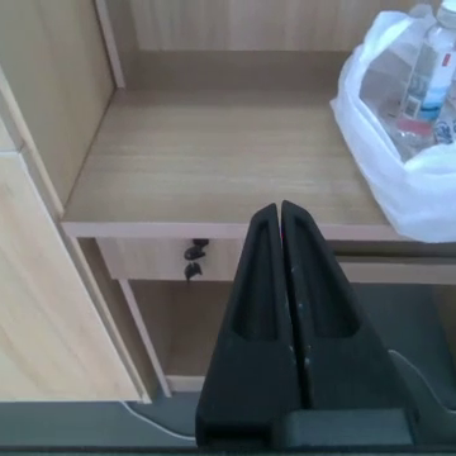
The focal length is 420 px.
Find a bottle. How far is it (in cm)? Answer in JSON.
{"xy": [422, 101], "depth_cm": 53.0}
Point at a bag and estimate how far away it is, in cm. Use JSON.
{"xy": [438, 189], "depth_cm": 42.0}
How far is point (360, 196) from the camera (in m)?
0.51
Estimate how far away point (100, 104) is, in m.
0.60
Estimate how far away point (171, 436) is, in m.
0.89
